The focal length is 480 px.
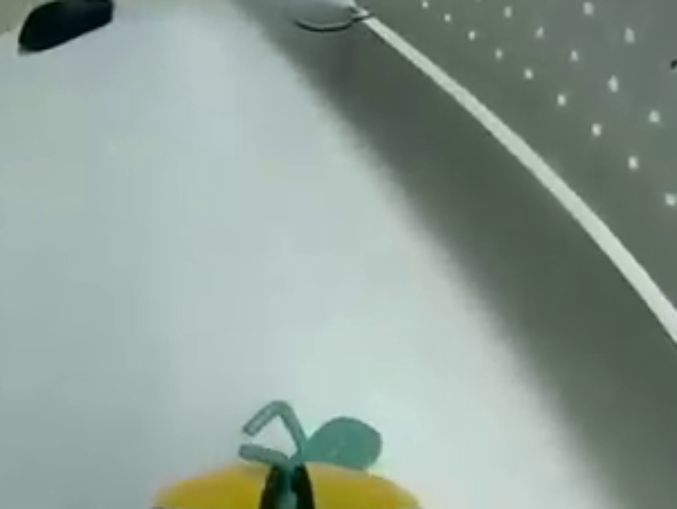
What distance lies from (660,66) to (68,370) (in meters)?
0.273

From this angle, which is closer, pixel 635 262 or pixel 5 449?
pixel 5 449

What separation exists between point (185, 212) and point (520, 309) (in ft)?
0.529

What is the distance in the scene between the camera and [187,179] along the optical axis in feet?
0.780

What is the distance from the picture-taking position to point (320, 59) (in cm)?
32.8

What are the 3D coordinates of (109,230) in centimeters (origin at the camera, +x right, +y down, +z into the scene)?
(-11.1, -1.1, 21.2)

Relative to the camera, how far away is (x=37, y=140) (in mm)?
260

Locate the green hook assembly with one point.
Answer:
(309, 447)

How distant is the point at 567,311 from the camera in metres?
0.195

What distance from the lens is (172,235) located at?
21.2 centimetres

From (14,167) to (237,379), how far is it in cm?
20.4

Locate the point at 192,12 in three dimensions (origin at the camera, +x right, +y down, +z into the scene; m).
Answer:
(-0.134, -0.230, 0.395)

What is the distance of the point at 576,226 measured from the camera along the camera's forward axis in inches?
9.05

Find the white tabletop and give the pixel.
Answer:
[115,275]

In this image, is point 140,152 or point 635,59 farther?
point 140,152

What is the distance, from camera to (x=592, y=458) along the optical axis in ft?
0.499

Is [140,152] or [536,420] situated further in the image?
[140,152]

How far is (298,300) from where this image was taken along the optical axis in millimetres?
193

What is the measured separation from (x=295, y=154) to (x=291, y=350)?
11.8 cm
